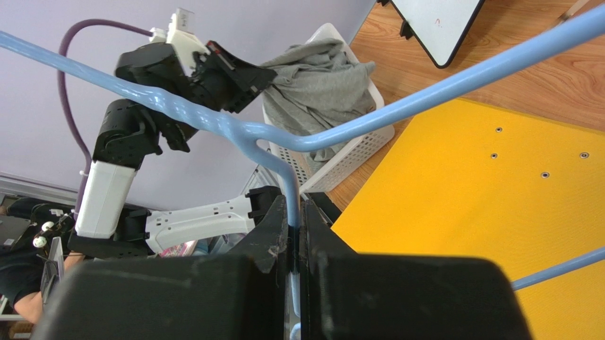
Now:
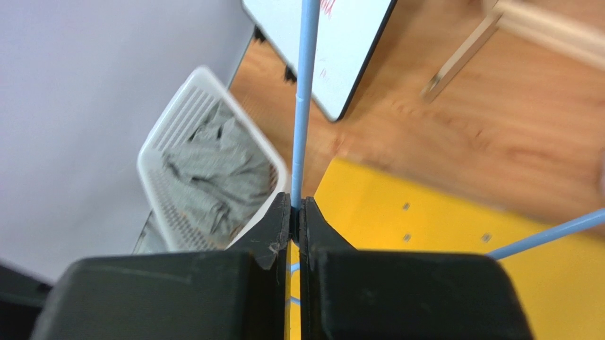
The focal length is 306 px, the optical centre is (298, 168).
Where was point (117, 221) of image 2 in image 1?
[240, 153]
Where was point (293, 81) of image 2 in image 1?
[407, 37]
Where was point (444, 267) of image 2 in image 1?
on the gripper
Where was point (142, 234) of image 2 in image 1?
[256, 170]
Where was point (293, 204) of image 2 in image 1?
on the gripper
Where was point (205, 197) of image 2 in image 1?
[313, 127]
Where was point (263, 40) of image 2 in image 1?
[385, 3]
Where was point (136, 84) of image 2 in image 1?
[272, 39]
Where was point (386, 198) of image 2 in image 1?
[479, 123]
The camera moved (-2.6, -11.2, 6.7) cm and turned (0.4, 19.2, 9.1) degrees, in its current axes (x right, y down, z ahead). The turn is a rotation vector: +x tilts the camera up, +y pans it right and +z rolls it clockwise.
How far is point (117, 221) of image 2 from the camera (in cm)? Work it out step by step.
Same point in image 1: (240, 153)
Lens distortion: small
Corrected for the turn = (240, 153) rotated by (-0.4, -19.2, -9.1) degrees = (120, 173)
Disparity in y = 173 - 221 = -48 px
Pixels from centre = 173 - 168 = 5 px
Depth = (focal length * move down - pixels from centre * move ahead) / disparity = (306 * (-11.2) - 5 * 6.7) / (-48) = (-3427.2 - 33.5) / (-48) = -3460.7 / (-48) = 72.1 cm
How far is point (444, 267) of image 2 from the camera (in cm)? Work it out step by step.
Same point in image 1: it moves with the camera, so can't triangulate
Depth ≈ 3.3 cm
